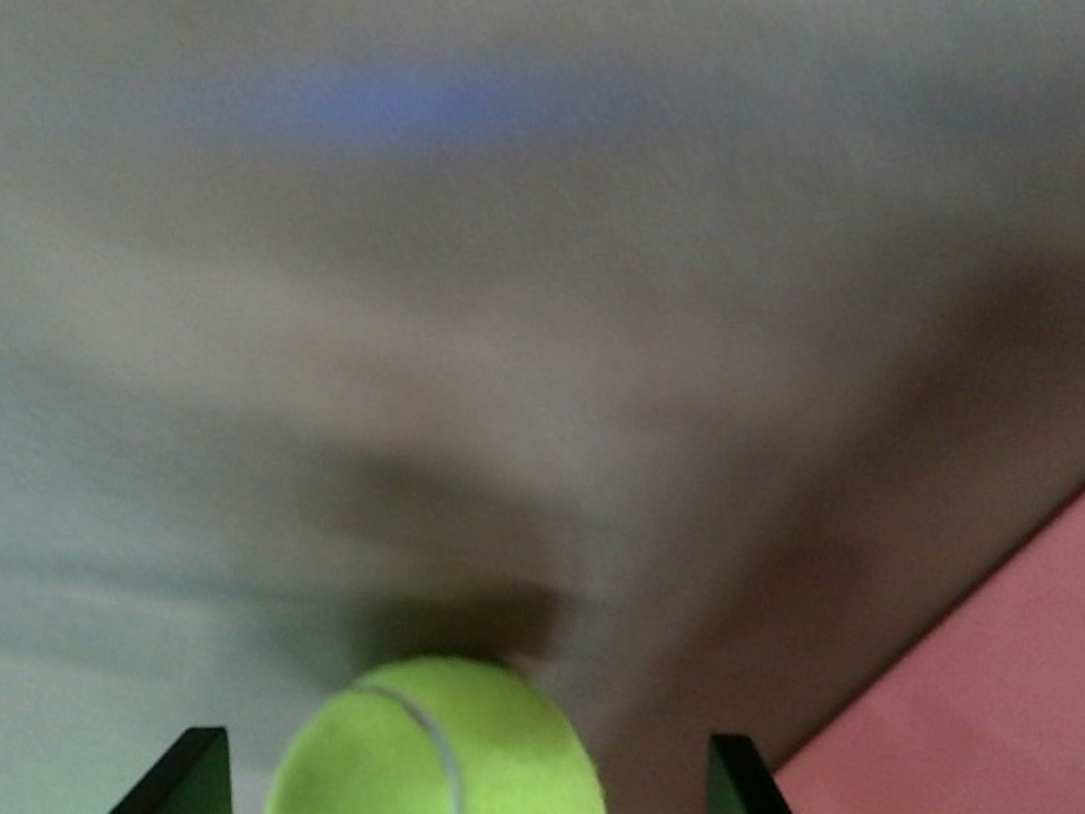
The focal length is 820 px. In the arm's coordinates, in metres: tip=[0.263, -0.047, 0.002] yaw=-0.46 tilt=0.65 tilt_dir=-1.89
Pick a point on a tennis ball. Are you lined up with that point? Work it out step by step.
Tennis ball: pixel (434, 804)
Going straight down, the gripper lands at: (472, 713)
Gap right in the image ≈ -0.007 m
Gap up in the image ≈ 0.036 m, after correcting for the viewing angle (in raw pixels, the point is below the landing spot)
Image right, in the arm's axes = (cos(yaw), sin(yaw)) = (cos(-0.46), sin(-0.46)) = (0.896, -0.444)
Image up, in the arm's axes = (-sin(yaw), cos(yaw)) = (0.444, 0.896)
Move = gap right · image right + gap up · image up = -0.007 · (0.896, -0.444) + 0.036 · (0.444, 0.896) = (0.010, 0.035) m
Goal = tip + move = (0.263, -0.047) + (0.010, 0.035) = (0.273, -0.012) m
Length of the move = √(0.010² + 0.035²) = 0.036 m
Lined up (within 0.02 m)? 0.036 ≥ 0.02, so no
